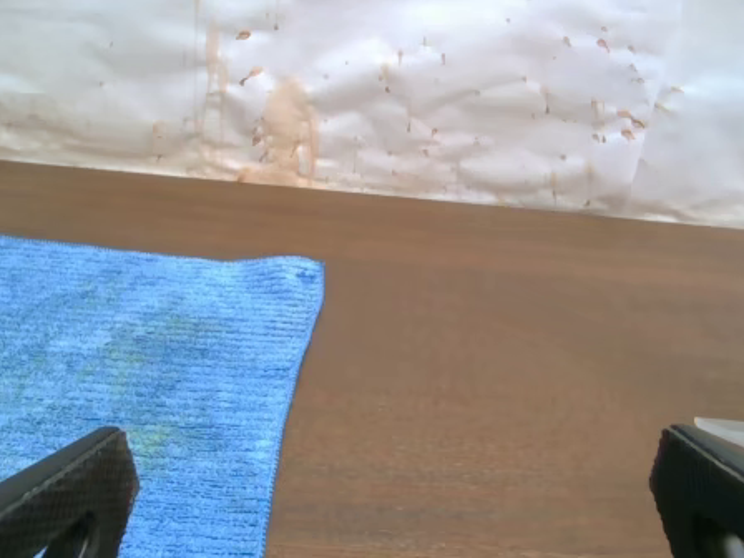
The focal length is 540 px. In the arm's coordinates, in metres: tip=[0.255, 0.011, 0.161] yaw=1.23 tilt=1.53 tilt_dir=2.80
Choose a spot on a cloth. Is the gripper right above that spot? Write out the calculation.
Cloth: at (57, 339)
Going straight down, the gripper lands: below the image
Gap right in the image ≈ -0.217 m
Gap up in the image ≈ 0.206 m
Image right, in the arm's axes = (cos(yaw), sin(yaw)) = (cos(1.23), sin(1.23)) = (0.334, 0.942)
Image up, in the arm's axes = (-sin(yaw), cos(yaw)) = (-0.942, 0.334)
Move = gap right × image right + gap up × image up = -0.217 × (0.334, 0.942) + 0.206 × (-0.942, 0.334) = (-0.267, -0.136) m
Target = tip + move = (0.255, 0.011) + (-0.267, -0.136) = (-0.012, -0.125) m
Length of the move = √((-0.267)² + (-0.136)²) = 0.300 m
Lined up (within 0.02 m)? 0.300 ≥ 0.02, so no
